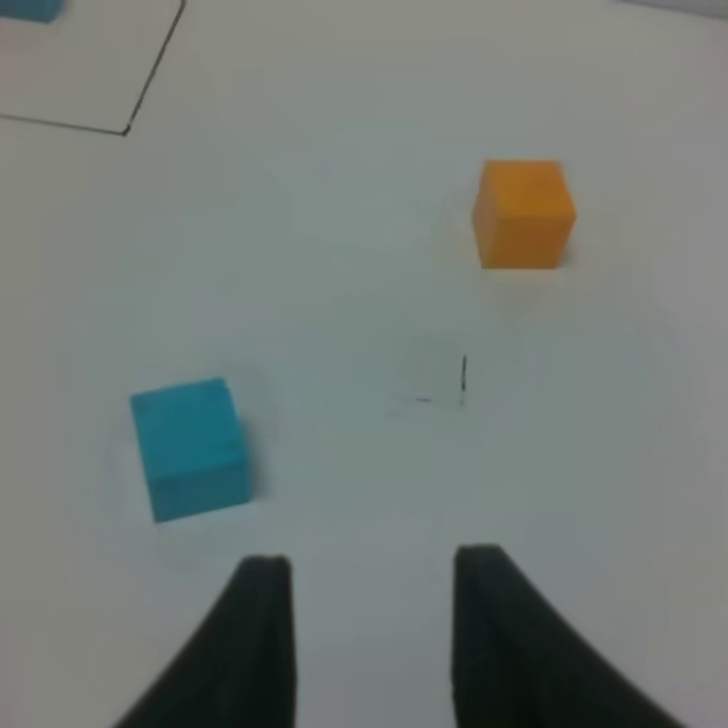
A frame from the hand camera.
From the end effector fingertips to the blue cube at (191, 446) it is 24.8 centimetres.
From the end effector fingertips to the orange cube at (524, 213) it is 36.0 centimetres.
